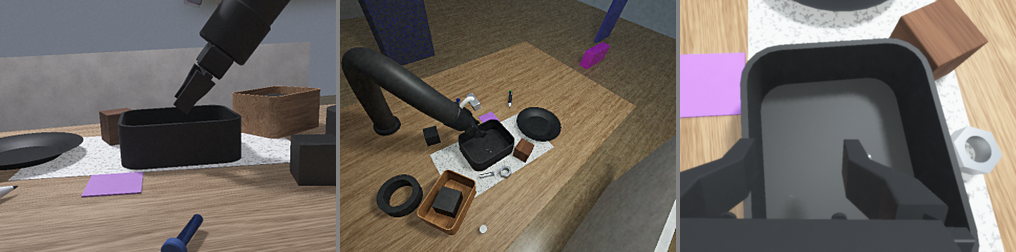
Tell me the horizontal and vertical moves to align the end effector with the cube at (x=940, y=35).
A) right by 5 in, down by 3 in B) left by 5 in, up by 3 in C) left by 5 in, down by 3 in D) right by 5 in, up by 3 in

D

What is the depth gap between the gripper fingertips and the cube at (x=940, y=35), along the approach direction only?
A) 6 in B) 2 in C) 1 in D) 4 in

D

